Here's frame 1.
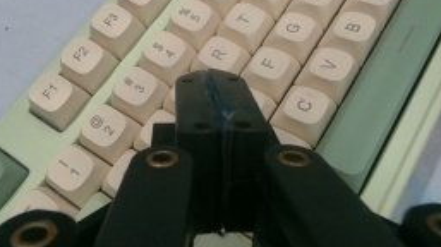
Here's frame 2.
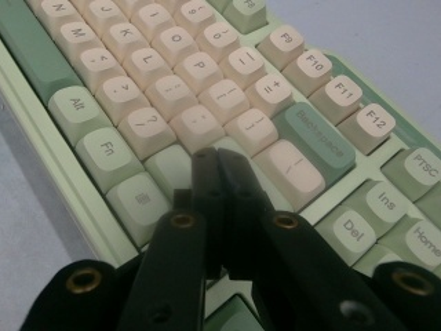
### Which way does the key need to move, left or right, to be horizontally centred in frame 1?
right

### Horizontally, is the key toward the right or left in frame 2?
right

